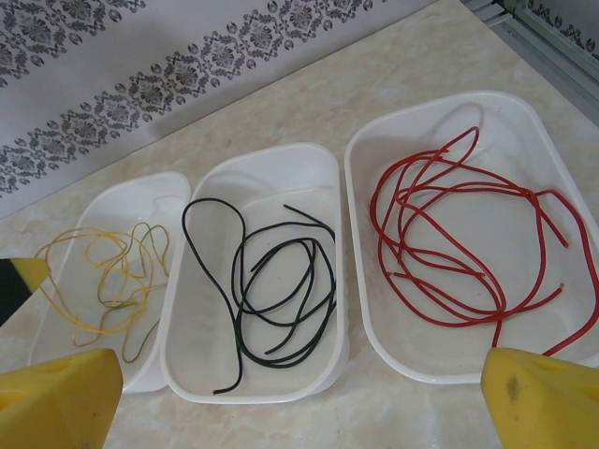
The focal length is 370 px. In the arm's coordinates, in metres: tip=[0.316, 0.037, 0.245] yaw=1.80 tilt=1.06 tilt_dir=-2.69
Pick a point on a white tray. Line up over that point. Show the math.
White tray: pixel (515, 149)
Going straight down, the gripper lands at: (413, 429)
Error right in the image ≈ 0.131 m
Error up in the image ≈ 0.221 m
Image right, in the arm's axes = (cos(yaw), sin(yaw)) = (cos(1.80), sin(1.80)) = (-0.227, 0.974)
Image up, in the arm's axes = (-sin(yaw), cos(yaw)) = (-0.974, -0.227)
Move = error right × image right + error up × image up = 0.131 × (-0.227, 0.974) + 0.221 × (-0.974, -0.227) = (-0.245, 0.077) m
Goal = tip + move = (0.316, 0.037) + (-0.245, 0.077) = (0.071, 0.114) m
Distance to move = √((-0.245)² + 0.077²) = 0.257 m
Already lined up (within 0.02 m)? 0.257 ≥ 0.02, so no
